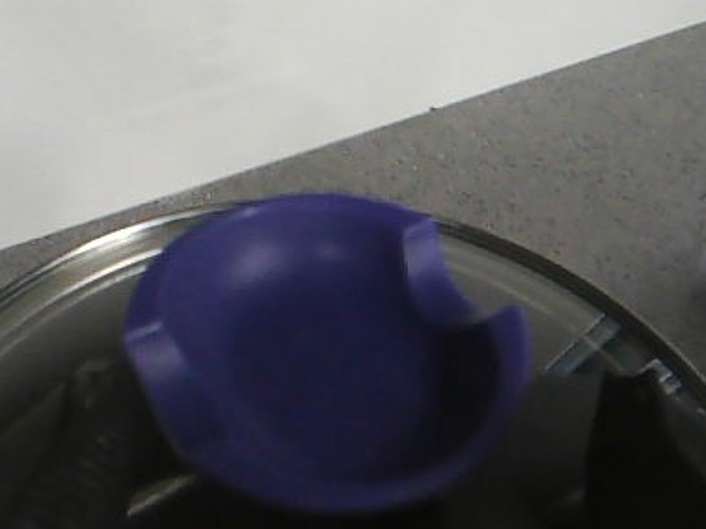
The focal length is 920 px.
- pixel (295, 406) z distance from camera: 14.3 centimeters
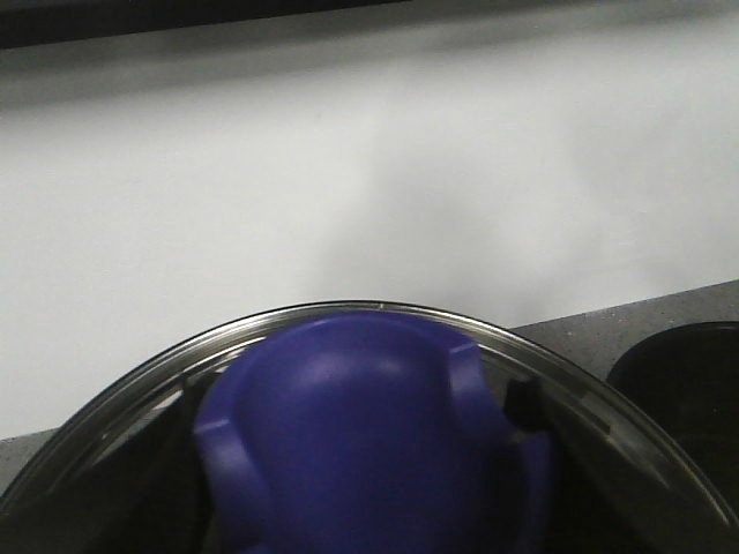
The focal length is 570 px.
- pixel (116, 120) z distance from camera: 35.4 centimeters
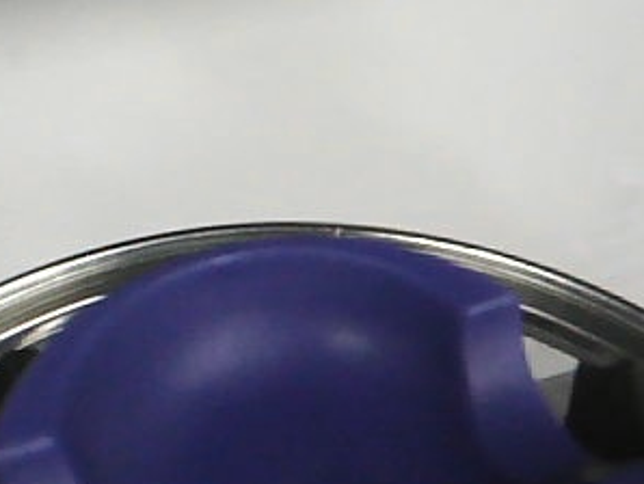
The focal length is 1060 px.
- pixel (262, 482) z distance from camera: 10.8 centimeters
